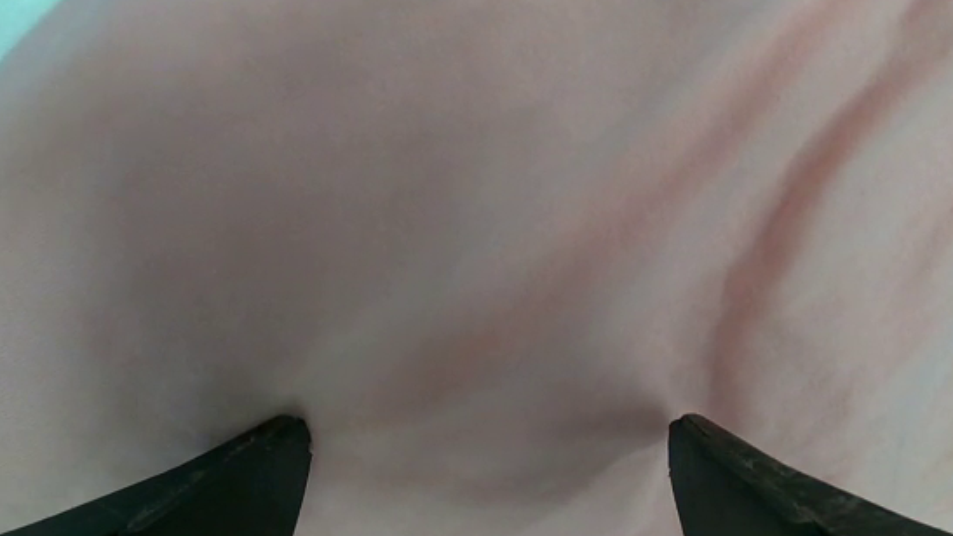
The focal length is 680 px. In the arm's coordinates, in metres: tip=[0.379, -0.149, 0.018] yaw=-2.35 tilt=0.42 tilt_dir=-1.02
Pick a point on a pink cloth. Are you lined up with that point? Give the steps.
Pink cloth: pixel (492, 195)
Where the gripper would land: (480, 419)
Error right in the image ≈ 0.003 m
Error up in the image ≈ 0.051 m
Image right, in the arm's axes = (cos(yaw), sin(yaw)) = (cos(-2.35), sin(-2.35)) = (-0.703, -0.711)
Image up, in the arm's axes = (-sin(yaw), cos(yaw)) = (0.711, -0.703)
Move = error right × image right + error up × image up = 0.003 × (-0.703, -0.711) + 0.051 × (0.711, -0.703) = (0.034, -0.038) m
New position = tip + move = (0.379, -0.149) + (0.034, -0.038) = (0.413, -0.187) m
Length of the move = √(0.034² + (-0.038)²) = 0.051 m
Lined up (within 0.02 m)? 0.051 ≥ 0.02, so no
